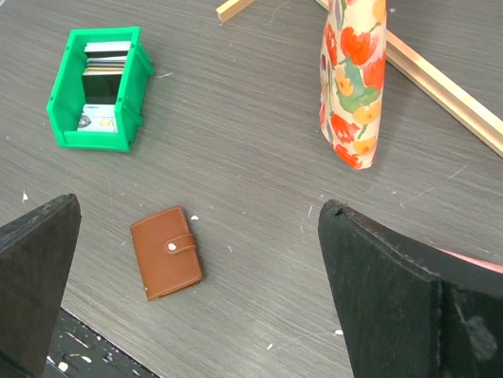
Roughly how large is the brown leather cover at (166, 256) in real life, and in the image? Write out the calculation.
Physical size ≈ 10.4 cm
Endpoints: (153, 215), (178, 290)
Size in the image = √((178 − 153)² + (290 − 215)²) = 79 px
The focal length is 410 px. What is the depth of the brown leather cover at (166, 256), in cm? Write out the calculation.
Depth = focal length × physical size / size in the image = 410 × 10.4 / 79 = 54.0 cm
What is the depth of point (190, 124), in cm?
61.5
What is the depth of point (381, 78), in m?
0.35
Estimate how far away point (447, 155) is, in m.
0.51
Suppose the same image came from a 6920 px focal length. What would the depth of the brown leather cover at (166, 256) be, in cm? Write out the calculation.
Depth = focal length × physical size / size in the image = 6920 × 10.4 / 79 = 911.0 cm
